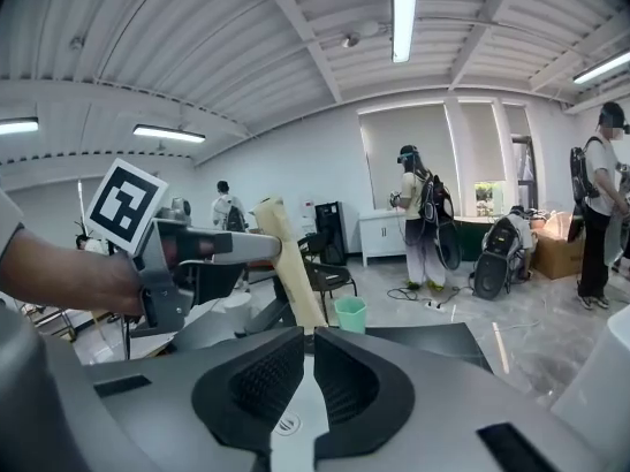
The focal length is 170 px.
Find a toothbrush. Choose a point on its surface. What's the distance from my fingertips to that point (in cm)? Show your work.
Where the fingertips would meet: at (301, 322), depth ≈ 10.7 cm
Toothbrush: at (286, 265), depth ≈ 20.9 cm
Ahead = object depth − fingertip depth = 20.9 − 10.7 = 10.2 cm
Right of the fingertips ≈ -2.5 cm
Down from the fingertips ≈ -2.2 cm
Straight-line distance = √(ahead² + right² + down²) = √(10.2² + (-2.5)² + (-2.2)²) = 10.7 cm
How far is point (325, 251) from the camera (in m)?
2.658
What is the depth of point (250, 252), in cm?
17.6
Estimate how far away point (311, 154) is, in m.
2.912
